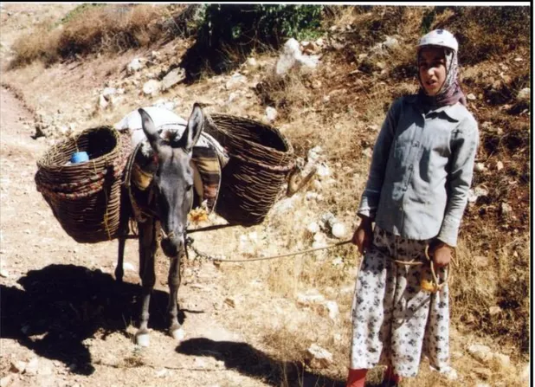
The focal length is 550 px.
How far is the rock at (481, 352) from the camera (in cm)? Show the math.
Edges: (467, 348), (492, 357)
Actual span ~ 17.8 cm
Span in pixels = sqrt((492 - 467)**2 + (357 - 348)**2) = 27 px
Depth = focal length * actual span / span in pixels = 550 * 17.8 / 27 = 362.6 cm
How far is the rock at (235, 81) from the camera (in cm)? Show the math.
Edges: (225, 86), (245, 76)
Actual span ~ 33.3 cm
Span in pixels = sqrt((245 - 225)**2 + (86 - 76)**2) = 22 px
Depth = focal length * actual span / span in pixels = 550 * 33.3 / 22 = 832.5 cm
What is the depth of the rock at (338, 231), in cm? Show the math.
Edges: (338, 222), (338, 238)
Actual span ~ 15.5 cm
Span in pixels = 238 - 222 = 16 px
Depth = focal length * actual span / span in pixels = 550 * 15.5 / 16 = 532.8 cm
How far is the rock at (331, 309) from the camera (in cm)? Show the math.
Edges: (332, 300), (332, 319)
Actual span ~ 14.0 cm
Span in pixels = 319 - 300 = 19 px
Depth = focal length * actual span / span in pixels = 550 * 14.0 / 19 = 405.3 cm
